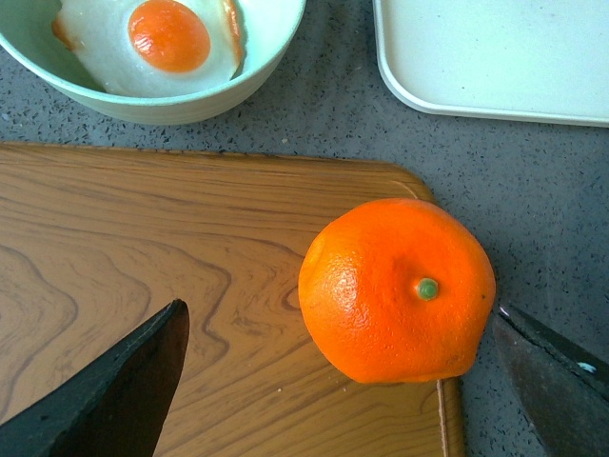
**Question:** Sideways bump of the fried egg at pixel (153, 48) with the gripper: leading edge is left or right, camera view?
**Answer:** left

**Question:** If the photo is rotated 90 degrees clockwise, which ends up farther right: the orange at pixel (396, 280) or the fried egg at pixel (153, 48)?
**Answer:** the fried egg

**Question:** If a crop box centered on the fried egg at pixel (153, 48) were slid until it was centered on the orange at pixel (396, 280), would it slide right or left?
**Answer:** right

